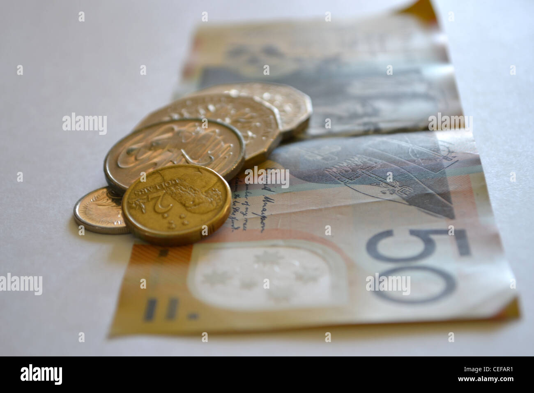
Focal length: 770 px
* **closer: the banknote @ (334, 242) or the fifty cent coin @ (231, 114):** The banknote
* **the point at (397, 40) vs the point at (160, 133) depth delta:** 4.9 cm
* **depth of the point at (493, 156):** 15.4 cm
